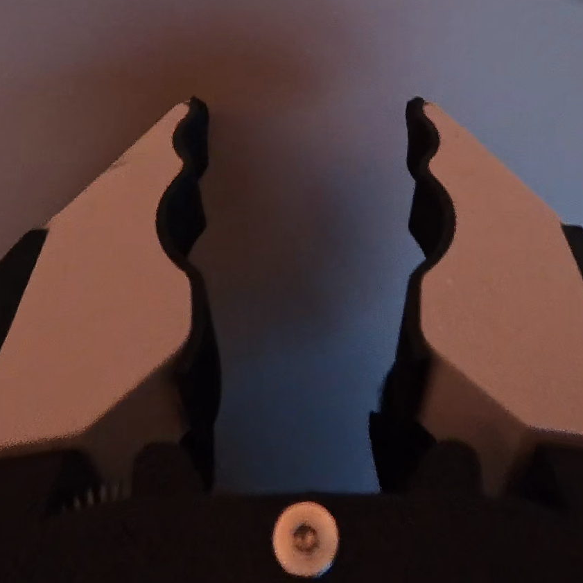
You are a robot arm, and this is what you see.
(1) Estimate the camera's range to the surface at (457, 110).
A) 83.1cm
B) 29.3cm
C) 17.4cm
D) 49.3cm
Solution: C)
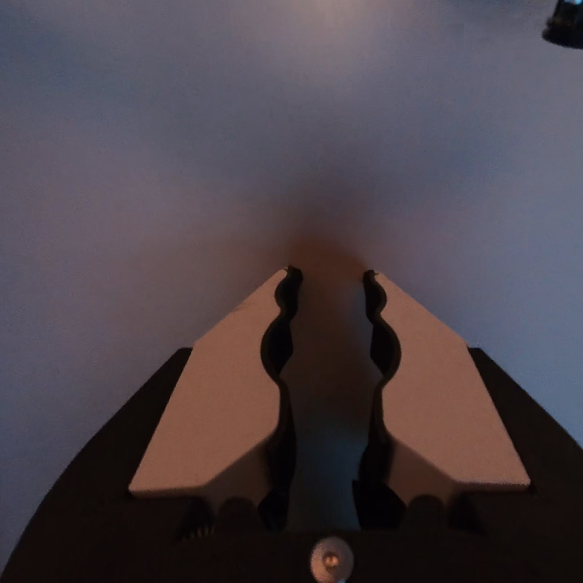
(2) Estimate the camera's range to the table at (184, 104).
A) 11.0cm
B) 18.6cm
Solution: B)
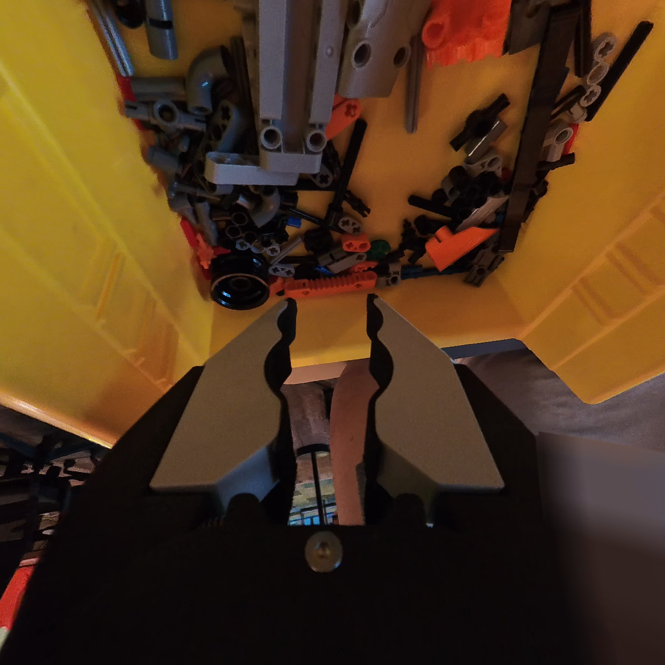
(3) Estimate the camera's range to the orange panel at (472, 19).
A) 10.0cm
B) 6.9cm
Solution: A)
